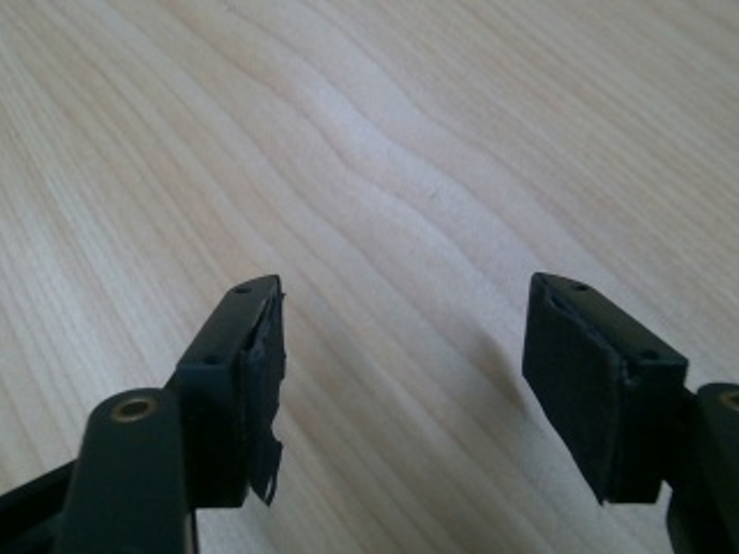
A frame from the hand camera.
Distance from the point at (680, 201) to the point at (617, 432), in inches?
~3.5 in
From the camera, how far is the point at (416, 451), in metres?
~0.110 m
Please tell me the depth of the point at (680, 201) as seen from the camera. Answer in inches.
~5.2 in
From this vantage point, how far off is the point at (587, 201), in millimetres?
~132 mm
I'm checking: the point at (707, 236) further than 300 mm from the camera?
no
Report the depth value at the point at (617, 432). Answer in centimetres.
~6.8 cm
